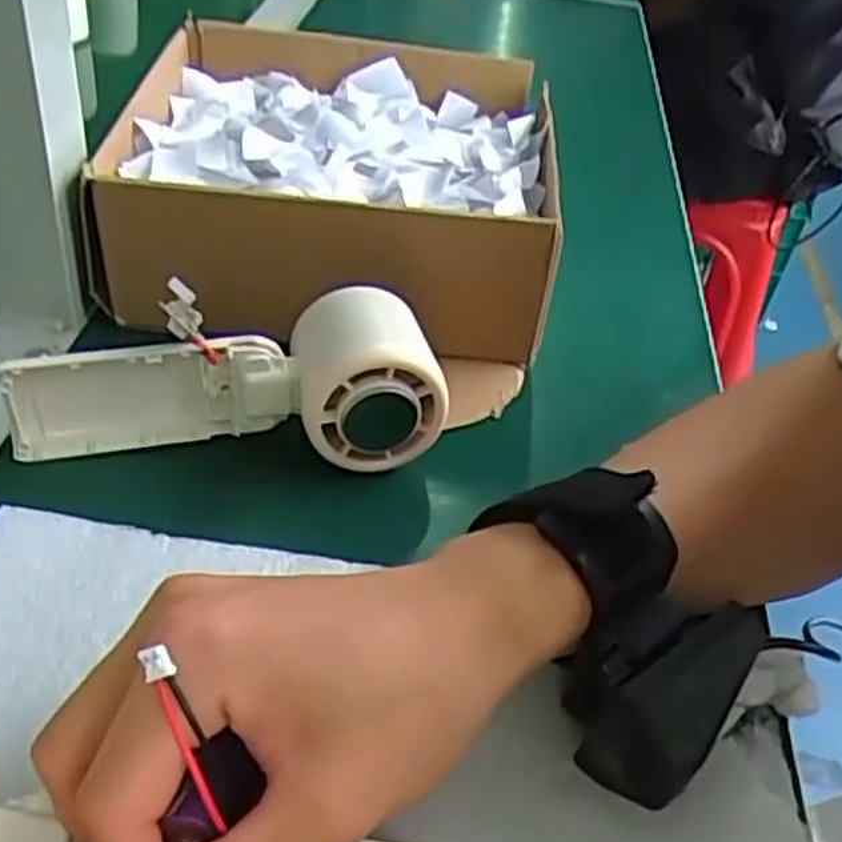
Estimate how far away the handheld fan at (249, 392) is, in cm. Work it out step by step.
Edge pixels: (14, 458), (437, 363)
Physical size ~ 16.8 cm
Size in the image = sqrt((437 - 14)**2 + (458 - 363)**2) = 434 px
Focal length ~ 940 px
Distance from the camera = focal length * physical size / size in the image = 940 * 16.8 / 434 = 36.4 cm
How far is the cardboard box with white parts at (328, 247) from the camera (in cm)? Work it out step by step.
Edge pixels: (82, 223), (562, 223)
Physical size ~ 24.6 cm
Size in the image = 562 - 82 = 480 px
Distance from the camera = focal length * physical size / size in the image = 940 * 24.6 / 480 = 48.2 cm
